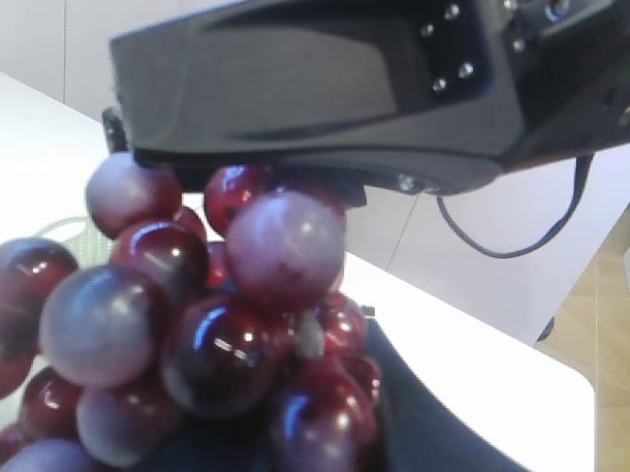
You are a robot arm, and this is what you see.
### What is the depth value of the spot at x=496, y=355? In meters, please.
About 0.673 meters.

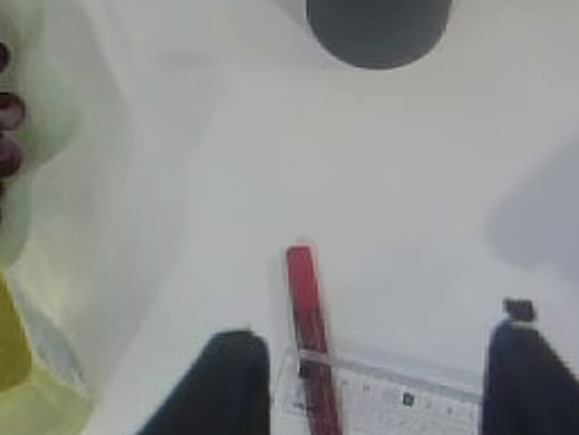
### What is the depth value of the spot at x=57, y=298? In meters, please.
About 0.561 meters.

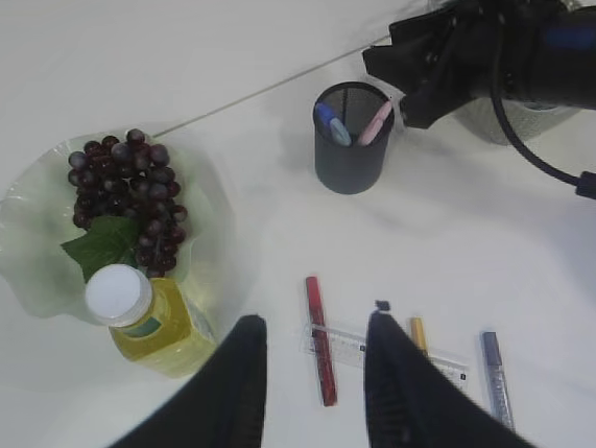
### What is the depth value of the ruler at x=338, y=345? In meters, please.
About 0.529 meters.

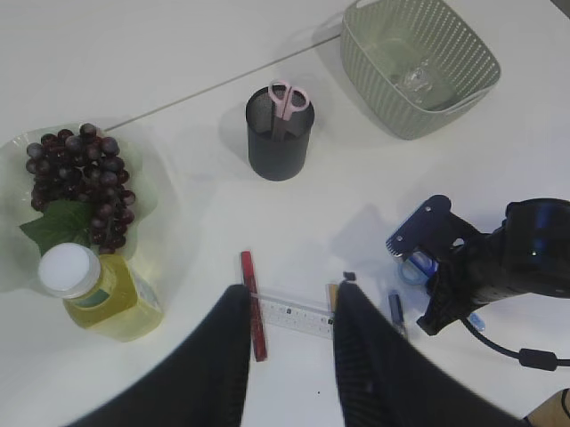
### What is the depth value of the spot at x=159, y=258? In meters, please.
About 0.550 meters.

